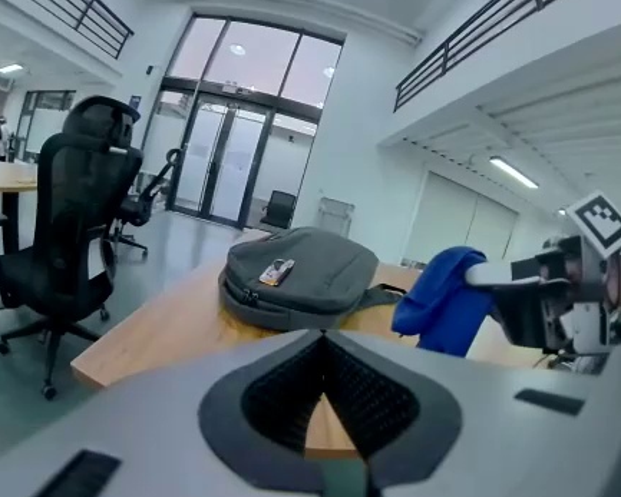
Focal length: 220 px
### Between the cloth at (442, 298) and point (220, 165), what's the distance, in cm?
Roughly 458.6 cm

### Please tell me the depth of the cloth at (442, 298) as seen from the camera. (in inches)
Roughly 8.5 in

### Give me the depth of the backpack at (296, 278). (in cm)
Roughly 44.5 cm

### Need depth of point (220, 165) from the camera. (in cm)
Roughly 399.1 cm

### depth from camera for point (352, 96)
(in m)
Roughly 3.551 m

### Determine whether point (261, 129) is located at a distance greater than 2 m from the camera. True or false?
True

